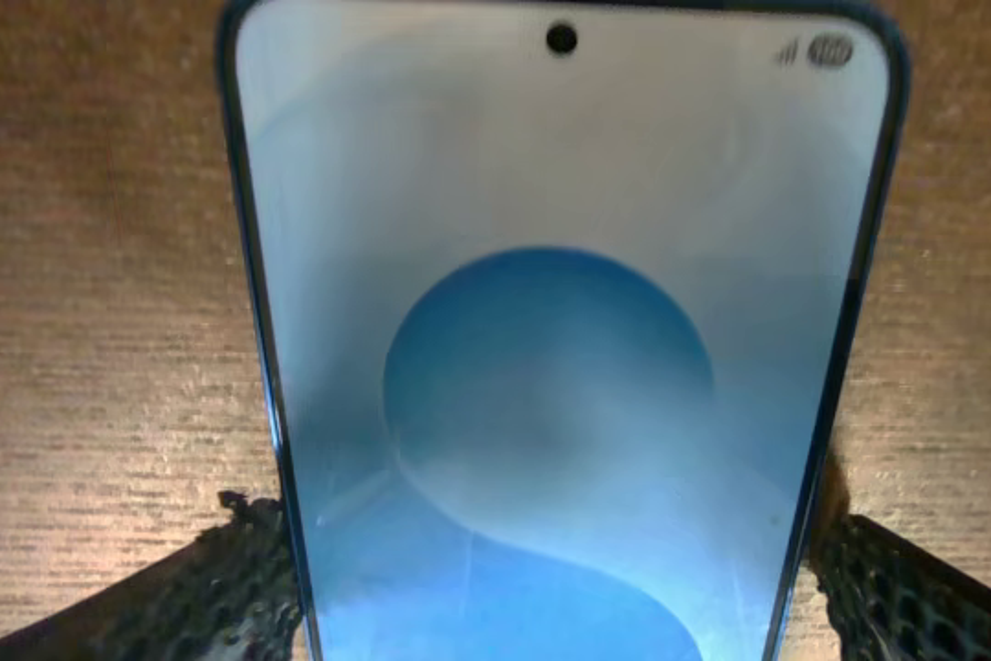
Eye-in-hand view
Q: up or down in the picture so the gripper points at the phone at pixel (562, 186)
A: Up
